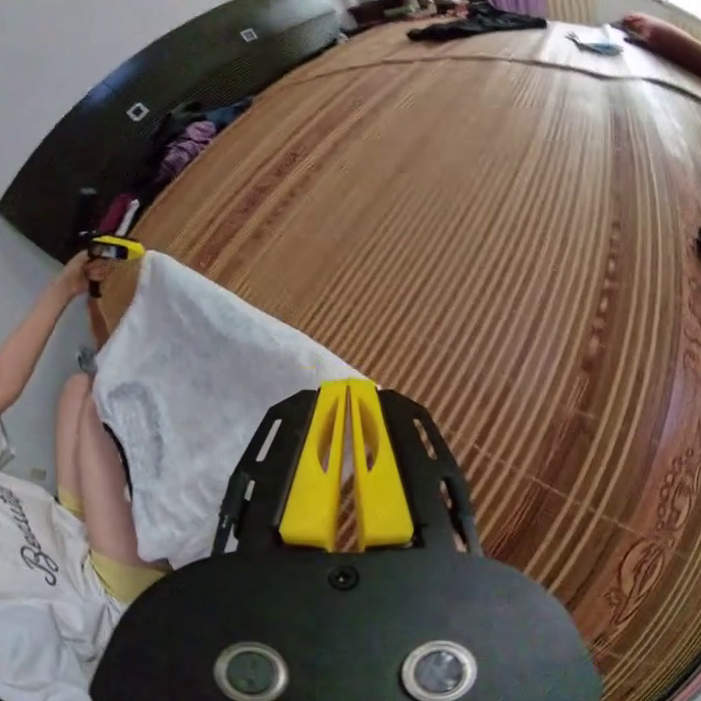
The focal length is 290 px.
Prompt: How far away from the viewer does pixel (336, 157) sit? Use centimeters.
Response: 64.0 centimeters.

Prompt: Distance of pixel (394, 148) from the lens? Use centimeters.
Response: 56.8 centimeters.

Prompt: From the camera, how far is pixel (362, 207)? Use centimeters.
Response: 52.4 centimeters.

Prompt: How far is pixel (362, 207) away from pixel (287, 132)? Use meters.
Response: 0.643 meters.

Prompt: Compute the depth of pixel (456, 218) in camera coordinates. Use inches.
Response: 16.8 inches.

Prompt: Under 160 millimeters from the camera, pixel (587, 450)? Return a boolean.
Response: False

